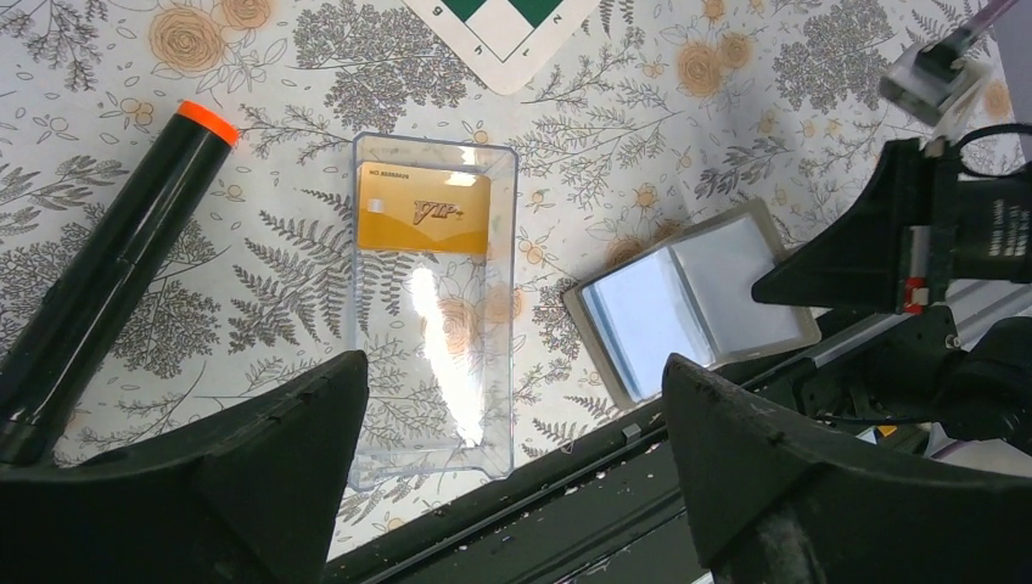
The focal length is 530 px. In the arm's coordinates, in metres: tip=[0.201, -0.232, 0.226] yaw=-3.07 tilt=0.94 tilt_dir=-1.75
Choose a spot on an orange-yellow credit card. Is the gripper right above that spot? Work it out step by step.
Orange-yellow credit card: at (424, 206)
Where the gripper would land: (411, 332)
Error right in the picture ≈ 0.006 m
Error up in the picture ≈ 0.084 m
Picture right, in the arm's axes = (cos(yaw), sin(yaw)) = (cos(-3.07), sin(-3.07)) = (-0.997, -0.072)
Picture up, in the arm's axes = (-sin(yaw), cos(yaw)) = (0.072, -0.997)
Move = error right * picture right + error up * picture up = 0.006 * (-0.997, -0.072) + 0.084 * (0.072, -0.997) = (0.000, -0.084) m
New position = tip + move = (0.201, -0.232) + (0.000, -0.084) = (0.201, -0.316) m
Length of the move = sqrt(0.000^2 + (-0.084)^2) = 0.084 m
Lined up (within 0.02 m)? 0.084 >= 0.02, so no
